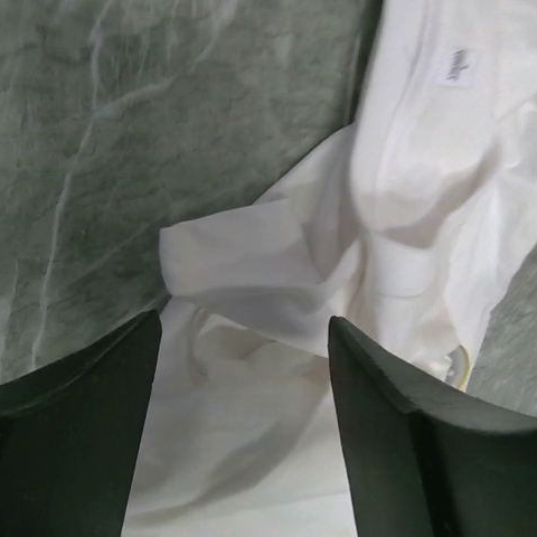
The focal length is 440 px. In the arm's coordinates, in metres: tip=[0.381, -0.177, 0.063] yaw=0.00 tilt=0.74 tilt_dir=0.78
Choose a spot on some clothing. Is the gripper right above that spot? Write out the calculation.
Clothing: pixel (430, 169)
Going straight down, the gripper lands at: (228, 311)
Offset right in the picture ≈ 0.109 m
Offset up in the picture ≈ 0.041 m
Picture right, in the arm's axes = (cos(yaw), sin(yaw)) = (cos(0.00), sin(0.00)) = (1.000, 0.000)
Picture up, in the arm's axes = (-sin(yaw), cos(yaw)) = (0.000, 1.000)
Move = offset right * picture right + offset up * picture up = 0.109 * (1.000, 0.000) + 0.041 * (0.000, 1.000) = (0.109, 0.041) m
Target = tip + move = (0.381, -0.177) + (0.109, 0.041) = (0.490, -0.136) m
Distance to move = sqrt(0.109^2 + 0.041^2) = 0.116 m
Lined up (within 0.02 m)? 0.116 >= 0.02, so no
